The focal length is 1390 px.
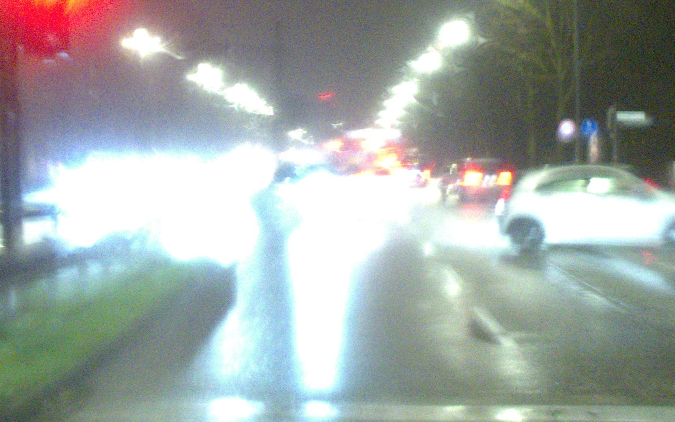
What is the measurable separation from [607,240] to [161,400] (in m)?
15.4

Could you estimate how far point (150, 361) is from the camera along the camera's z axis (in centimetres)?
1110

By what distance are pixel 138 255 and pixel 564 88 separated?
40828 mm

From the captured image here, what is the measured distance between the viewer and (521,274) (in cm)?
1949

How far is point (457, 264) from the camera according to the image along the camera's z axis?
68.5ft

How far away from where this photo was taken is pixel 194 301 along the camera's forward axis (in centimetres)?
1538

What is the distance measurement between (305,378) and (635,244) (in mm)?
14236

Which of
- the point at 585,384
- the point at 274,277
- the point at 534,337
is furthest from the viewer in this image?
the point at 274,277

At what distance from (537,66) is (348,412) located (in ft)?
159

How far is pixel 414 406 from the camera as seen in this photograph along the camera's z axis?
8.96 meters

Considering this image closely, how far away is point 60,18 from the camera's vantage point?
12.1 meters

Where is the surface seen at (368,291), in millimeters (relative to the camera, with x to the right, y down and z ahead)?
(379, 977, 17074)

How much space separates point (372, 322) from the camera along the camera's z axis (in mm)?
13944

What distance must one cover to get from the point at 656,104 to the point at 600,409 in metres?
41.4

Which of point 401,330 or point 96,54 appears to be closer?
point 96,54

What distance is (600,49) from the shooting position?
5910 cm

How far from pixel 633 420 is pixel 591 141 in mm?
48049

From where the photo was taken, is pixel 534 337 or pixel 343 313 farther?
pixel 343 313

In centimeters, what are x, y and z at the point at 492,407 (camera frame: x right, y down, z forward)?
(100, 126, 900)

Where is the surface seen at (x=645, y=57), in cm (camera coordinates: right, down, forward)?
(1283, -636, 5768)

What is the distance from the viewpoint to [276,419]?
8562 millimetres

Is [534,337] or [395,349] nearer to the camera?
[395,349]

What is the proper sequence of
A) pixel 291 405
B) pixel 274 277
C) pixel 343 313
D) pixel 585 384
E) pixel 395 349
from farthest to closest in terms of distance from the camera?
1. pixel 274 277
2. pixel 343 313
3. pixel 395 349
4. pixel 585 384
5. pixel 291 405
